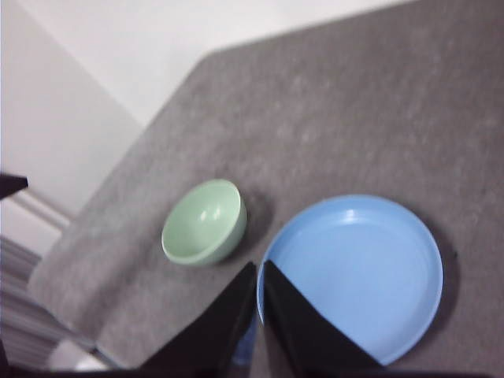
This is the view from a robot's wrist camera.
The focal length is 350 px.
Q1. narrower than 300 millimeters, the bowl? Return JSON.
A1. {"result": true}

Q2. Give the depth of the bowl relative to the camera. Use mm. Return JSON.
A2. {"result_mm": 564}

